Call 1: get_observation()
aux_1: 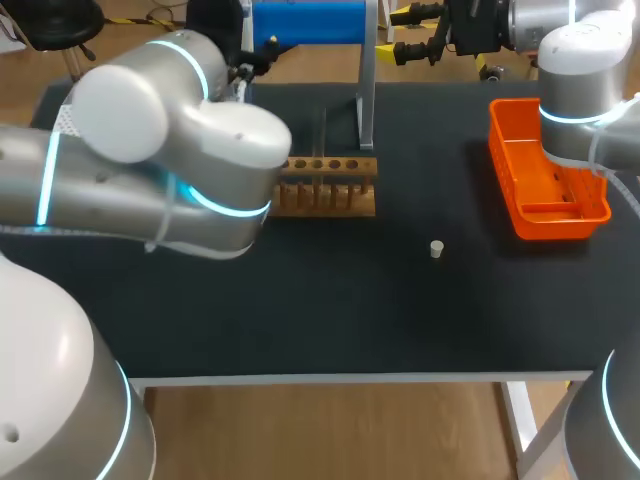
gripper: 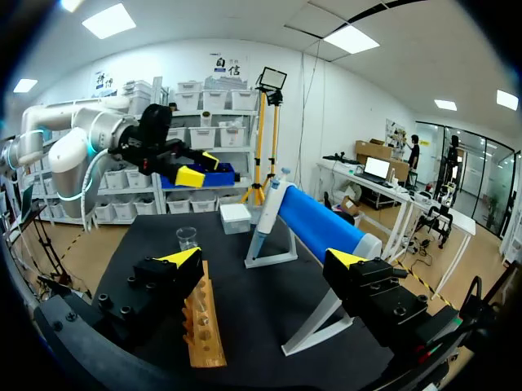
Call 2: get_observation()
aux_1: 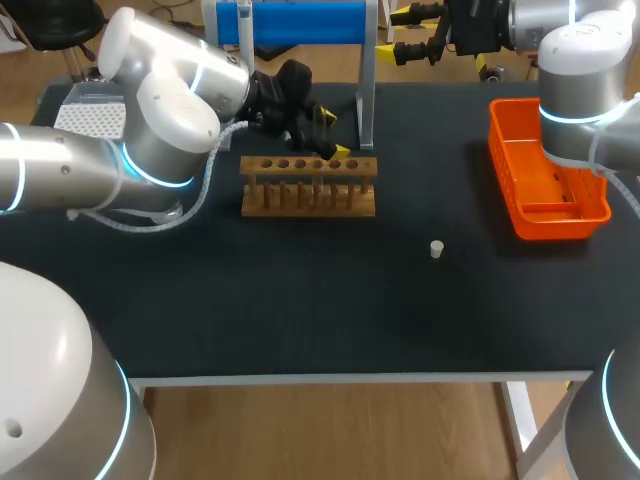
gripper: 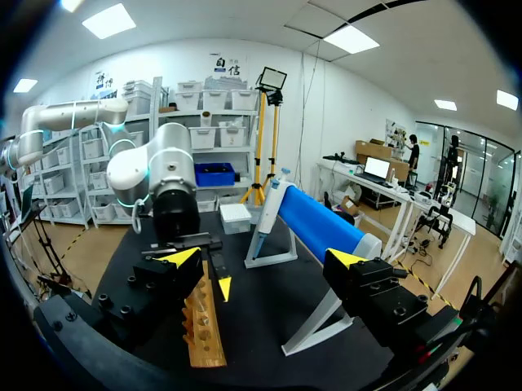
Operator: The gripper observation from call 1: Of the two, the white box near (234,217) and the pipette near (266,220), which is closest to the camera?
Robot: pipette
